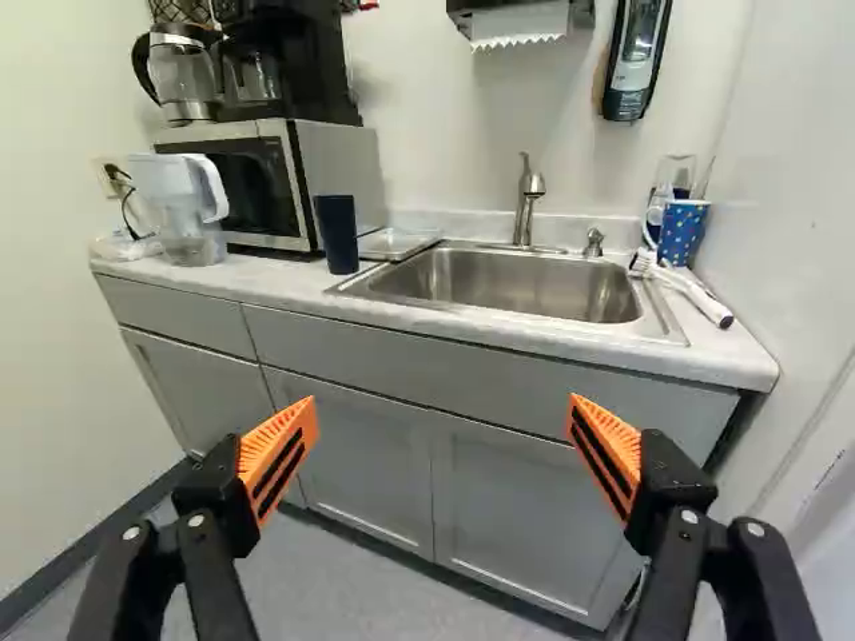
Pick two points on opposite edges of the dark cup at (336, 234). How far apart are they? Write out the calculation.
Physical span ≈ 7.5 cm
Edge pixels: (322, 235), (356, 233)
Span in pixels = √((356 − 322)² + (235 − 233)²) = 34 px
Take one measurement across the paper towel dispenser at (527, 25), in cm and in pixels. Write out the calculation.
Physical span ≈ 32.9 cm
Edge pixels: (456, 25), (593, 25)
Span in pixels = 593 − 456 = 137 px
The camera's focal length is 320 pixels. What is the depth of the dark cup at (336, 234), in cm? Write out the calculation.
Distance = focal length × physical span / span in pixels = 320 × 7.5 / 34 = 70.6 cm
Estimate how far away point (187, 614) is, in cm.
86.9
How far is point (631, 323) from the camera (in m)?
0.507
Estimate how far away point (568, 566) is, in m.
0.723
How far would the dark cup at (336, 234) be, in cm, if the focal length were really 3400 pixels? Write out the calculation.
Distance = focal length × physical span / span in pixels = 3400 × 7.5 / 34 = 750.0 cm
